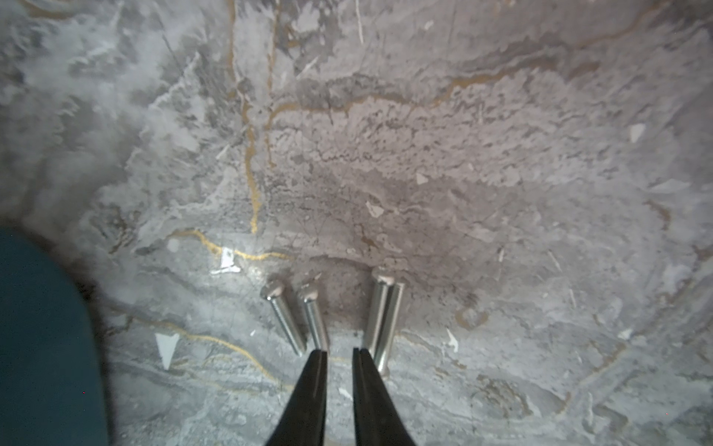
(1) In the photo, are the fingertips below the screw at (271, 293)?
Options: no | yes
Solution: yes
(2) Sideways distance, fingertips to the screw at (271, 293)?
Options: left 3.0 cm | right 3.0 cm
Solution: left 3.0 cm
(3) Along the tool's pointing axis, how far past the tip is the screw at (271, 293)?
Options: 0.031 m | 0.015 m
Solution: 0.015 m
